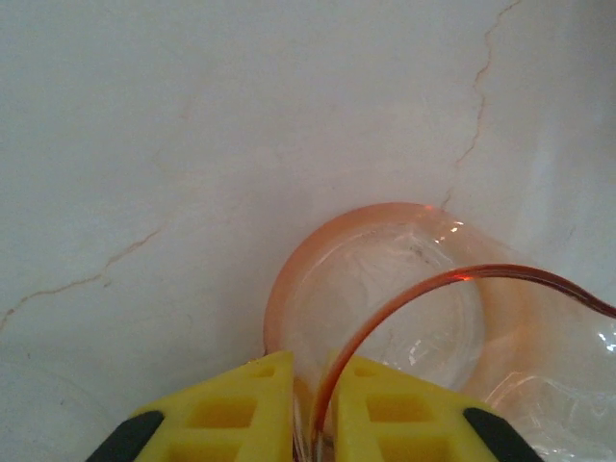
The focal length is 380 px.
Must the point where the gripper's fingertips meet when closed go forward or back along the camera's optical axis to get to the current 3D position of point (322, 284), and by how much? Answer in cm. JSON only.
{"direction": "forward", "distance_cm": 6.8}

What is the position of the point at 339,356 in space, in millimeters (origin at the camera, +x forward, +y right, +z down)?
(140, 11, 47)

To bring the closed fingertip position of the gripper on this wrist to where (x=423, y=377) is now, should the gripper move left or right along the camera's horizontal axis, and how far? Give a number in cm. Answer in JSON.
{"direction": "right", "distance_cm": 4.9}

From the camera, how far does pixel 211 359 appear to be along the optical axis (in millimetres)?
159

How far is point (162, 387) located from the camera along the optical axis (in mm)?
158

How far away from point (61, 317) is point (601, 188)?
0.24 metres

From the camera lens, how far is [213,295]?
6.21 inches

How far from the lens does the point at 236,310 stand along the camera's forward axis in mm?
159

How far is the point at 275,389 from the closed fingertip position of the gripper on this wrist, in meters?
0.02

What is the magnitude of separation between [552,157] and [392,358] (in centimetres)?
11.4

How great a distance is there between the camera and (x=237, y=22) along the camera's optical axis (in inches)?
6.03

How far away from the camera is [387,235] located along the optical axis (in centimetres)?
16.2

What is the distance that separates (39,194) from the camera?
0.15 m

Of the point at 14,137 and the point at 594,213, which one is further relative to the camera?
the point at 594,213

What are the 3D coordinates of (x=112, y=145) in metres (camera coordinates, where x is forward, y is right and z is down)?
(0.152, -0.079, -0.034)

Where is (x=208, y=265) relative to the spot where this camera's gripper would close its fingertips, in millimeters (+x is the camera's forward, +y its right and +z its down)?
(63, -43, -20)

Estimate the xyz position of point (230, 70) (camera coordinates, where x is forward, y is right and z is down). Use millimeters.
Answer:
(154, -32, -65)

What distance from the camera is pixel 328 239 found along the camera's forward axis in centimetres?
16.0

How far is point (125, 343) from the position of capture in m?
0.16

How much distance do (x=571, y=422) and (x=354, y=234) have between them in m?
0.13

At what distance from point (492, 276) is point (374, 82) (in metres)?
0.10

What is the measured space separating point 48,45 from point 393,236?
15.9 centimetres

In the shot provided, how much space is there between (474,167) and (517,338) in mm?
80
